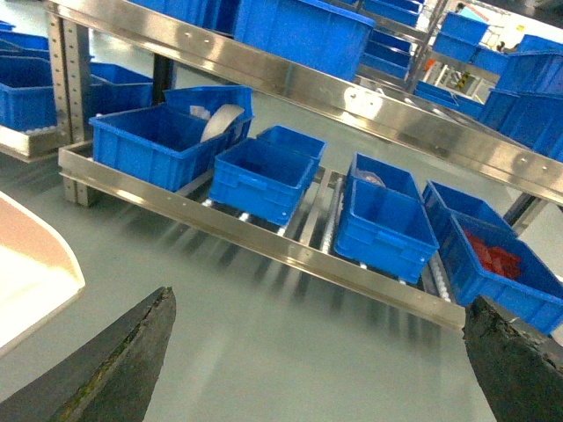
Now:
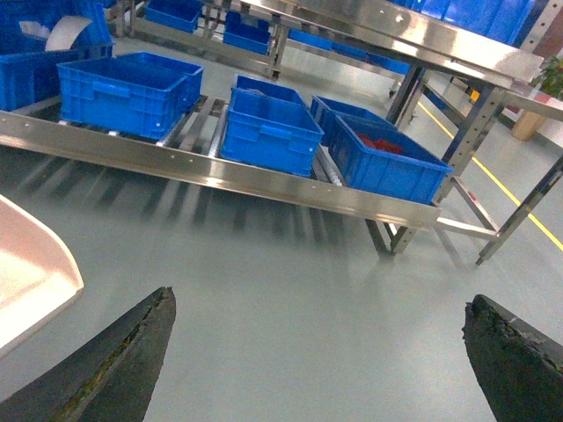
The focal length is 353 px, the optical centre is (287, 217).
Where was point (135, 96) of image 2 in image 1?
[270, 189]
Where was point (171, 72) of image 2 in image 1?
[299, 155]
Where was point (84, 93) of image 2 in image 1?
[230, 181]
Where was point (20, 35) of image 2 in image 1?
[188, 117]
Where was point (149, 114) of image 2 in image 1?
[278, 205]
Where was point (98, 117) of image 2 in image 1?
[237, 200]
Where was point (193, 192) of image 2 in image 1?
hidden
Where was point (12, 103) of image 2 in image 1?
[177, 184]
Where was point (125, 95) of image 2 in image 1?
[262, 188]
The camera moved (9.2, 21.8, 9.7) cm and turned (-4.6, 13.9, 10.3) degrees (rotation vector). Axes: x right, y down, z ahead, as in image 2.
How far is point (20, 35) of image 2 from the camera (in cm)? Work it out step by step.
In image 1: (188, 117)
Lens distortion: small
With the camera's turn undone = (188, 117) rotated by (4.6, -13.9, -10.3) degrees = (60, 103)
Shift in y = 103 - 35 = 68 px
Pixels from centre = 103 - 217 = -114 px
Depth = (focal length * move down - pixels from centre * move ahead) / shift = (353 * 21.8 - (-114) * 9.7) / 68 = (7695.4 - (-1105.8)) / 68 = 8801.2 / 68 = 129.4 cm
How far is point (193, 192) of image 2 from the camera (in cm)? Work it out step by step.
In image 1: hidden, so can't triangulate
Estimated depth: about 150.4 cm
